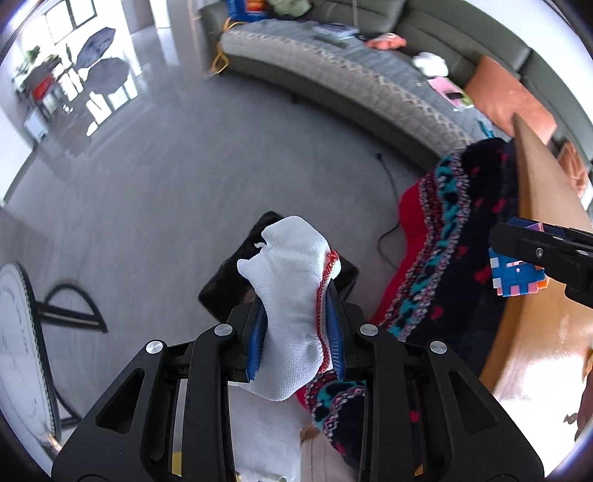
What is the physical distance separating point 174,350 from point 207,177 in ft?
3.332

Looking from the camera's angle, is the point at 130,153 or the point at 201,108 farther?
the point at 201,108

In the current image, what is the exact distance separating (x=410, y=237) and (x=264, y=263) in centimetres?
78.4

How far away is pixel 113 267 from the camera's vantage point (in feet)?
2.519

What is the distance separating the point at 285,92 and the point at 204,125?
54.0cm

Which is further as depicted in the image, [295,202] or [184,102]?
[184,102]

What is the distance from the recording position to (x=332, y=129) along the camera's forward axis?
113.0 cm

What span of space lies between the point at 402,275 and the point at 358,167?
1.952 ft

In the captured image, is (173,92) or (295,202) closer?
(295,202)

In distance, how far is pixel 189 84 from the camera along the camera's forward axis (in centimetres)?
126.4

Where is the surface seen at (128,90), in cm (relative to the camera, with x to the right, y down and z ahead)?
(-153.8, -132.5, 132.9)

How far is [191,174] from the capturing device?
38.02 inches

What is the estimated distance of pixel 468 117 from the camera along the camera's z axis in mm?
678

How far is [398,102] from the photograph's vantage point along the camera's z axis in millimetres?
708

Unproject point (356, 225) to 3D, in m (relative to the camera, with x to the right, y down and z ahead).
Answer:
(0.247, -0.046, 0.930)

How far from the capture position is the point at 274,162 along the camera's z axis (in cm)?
102.1

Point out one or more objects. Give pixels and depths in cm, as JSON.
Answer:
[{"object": "grey floor", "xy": [148, 185], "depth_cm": 93.4}]

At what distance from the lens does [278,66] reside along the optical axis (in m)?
0.910
